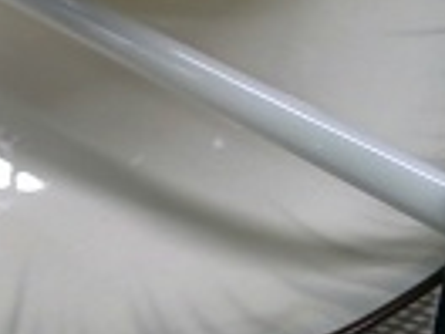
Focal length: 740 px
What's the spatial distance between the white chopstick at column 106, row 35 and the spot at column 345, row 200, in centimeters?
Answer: Around 5.3 centimeters.
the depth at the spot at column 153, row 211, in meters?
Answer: Around 0.129 meters.
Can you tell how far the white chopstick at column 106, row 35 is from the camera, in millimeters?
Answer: Around 141 millimeters.
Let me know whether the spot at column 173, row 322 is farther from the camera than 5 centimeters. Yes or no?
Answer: Yes.
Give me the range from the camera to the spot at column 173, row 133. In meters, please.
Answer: Around 0.137 meters.
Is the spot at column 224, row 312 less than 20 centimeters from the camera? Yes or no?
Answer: Yes.
